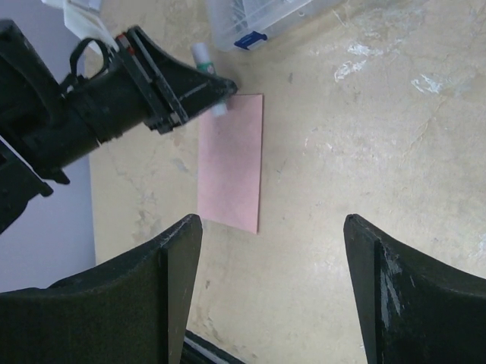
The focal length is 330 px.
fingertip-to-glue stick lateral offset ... left: 9 centimeters
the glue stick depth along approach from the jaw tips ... 29 centimeters
